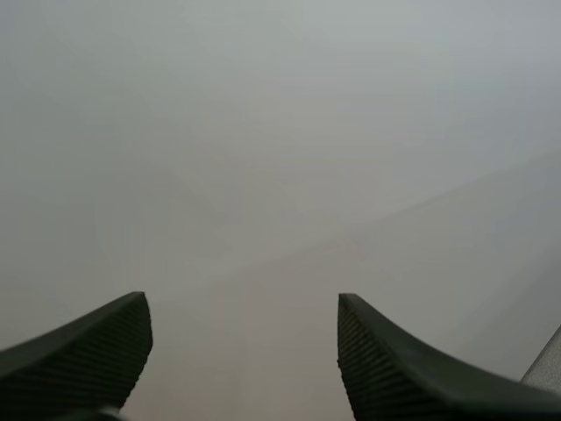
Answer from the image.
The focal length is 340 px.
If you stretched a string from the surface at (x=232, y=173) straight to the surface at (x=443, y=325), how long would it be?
0.303m

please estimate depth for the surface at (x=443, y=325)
0.399m

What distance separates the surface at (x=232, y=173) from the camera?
0.313m

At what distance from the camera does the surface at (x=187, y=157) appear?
0.304m

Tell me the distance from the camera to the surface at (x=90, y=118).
0.284m

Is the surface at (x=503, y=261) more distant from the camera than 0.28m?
yes

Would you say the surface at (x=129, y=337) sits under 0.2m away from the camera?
yes

